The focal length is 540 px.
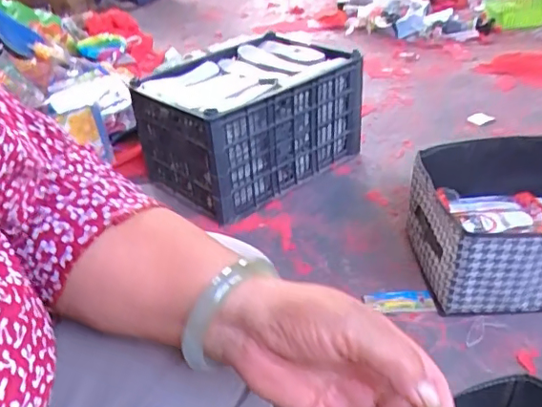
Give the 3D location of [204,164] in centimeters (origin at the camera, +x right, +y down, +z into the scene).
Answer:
(-15.2, -8.8, 122.2)

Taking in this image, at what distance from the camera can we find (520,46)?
193.6cm

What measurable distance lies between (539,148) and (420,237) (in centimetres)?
29.5

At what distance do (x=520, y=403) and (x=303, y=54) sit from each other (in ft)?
3.429

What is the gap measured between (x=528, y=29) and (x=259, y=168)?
4.442ft

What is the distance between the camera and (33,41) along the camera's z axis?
212.8cm

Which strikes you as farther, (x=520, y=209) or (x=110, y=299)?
(x=520, y=209)

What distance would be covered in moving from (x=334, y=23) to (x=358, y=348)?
7.518 ft

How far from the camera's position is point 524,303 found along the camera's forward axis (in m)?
0.940

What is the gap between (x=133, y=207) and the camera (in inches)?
13.80

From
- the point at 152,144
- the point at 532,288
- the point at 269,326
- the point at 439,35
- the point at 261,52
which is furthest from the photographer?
the point at 439,35

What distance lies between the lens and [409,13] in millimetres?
2319

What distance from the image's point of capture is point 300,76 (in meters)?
1.331

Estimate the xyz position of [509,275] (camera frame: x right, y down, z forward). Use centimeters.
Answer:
(38.4, 11.6, 88.8)

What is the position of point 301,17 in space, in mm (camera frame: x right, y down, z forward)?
(143, -893, 2598)

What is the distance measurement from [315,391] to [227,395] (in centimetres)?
10.3

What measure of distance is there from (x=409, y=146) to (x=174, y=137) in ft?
2.037

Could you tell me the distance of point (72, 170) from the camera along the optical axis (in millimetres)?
363

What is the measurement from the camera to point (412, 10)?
2.248 metres

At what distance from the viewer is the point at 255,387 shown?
31.1cm

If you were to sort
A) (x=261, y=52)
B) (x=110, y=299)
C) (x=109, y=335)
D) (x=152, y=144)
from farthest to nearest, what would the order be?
(x=261, y=52)
(x=152, y=144)
(x=109, y=335)
(x=110, y=299)

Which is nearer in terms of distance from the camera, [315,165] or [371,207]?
[371,207]

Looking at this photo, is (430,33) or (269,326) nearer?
(269,326)
